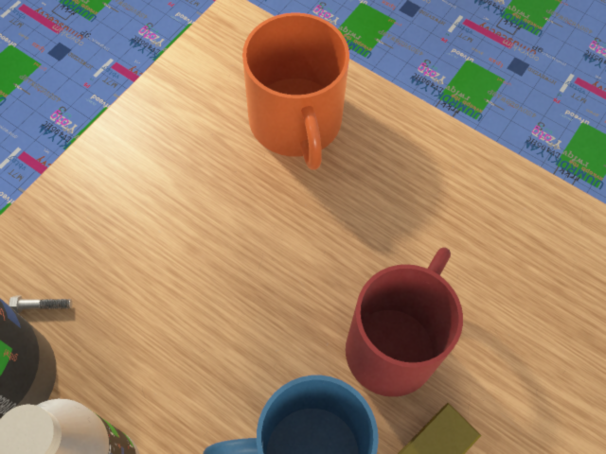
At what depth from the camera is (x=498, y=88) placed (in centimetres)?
150.9

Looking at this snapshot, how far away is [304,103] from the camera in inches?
21.11

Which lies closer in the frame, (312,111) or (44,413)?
(44,413)

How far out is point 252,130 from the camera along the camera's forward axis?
614mm

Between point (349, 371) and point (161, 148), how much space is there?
0.254 meters

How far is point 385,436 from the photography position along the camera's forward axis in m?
0.508

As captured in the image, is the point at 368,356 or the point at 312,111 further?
the point at 312,111

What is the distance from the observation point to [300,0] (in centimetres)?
160.5

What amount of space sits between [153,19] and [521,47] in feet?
2.743

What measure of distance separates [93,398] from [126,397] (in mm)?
25

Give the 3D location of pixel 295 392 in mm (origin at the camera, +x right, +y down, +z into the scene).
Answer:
(-5, 107, 446)

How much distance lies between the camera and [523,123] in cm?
147.1

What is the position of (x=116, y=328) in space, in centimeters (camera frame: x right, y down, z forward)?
(-14.5, 8.0, 53.9)

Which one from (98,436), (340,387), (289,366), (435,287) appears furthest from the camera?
(289,366)

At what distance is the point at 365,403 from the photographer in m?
0.419

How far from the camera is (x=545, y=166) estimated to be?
1.427m

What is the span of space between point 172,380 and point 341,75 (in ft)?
0.882
